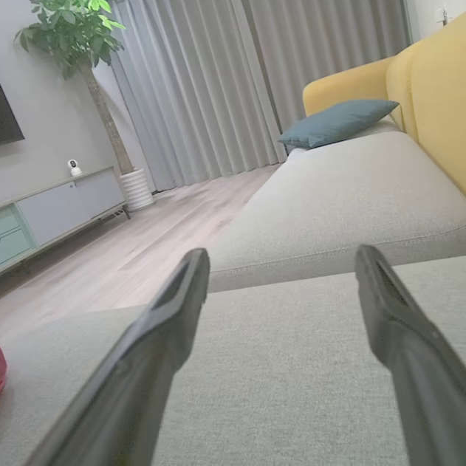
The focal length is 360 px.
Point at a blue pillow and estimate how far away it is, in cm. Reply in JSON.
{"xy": [347, 117], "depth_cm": 168.6}
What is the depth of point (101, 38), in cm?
306.7
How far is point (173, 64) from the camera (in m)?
3.76
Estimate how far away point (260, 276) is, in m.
0.65
